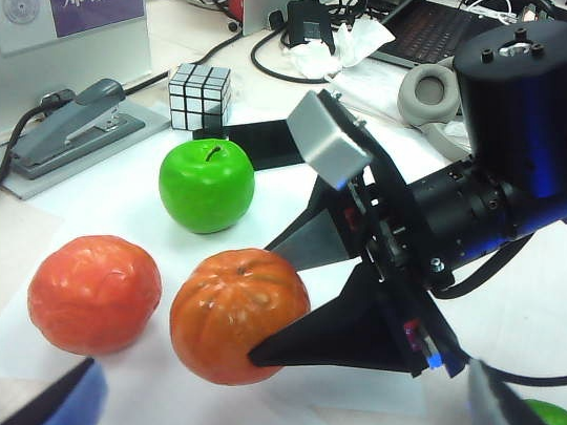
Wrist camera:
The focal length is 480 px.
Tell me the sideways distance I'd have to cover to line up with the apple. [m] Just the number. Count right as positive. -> -0.091
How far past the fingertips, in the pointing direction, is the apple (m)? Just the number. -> 0.268
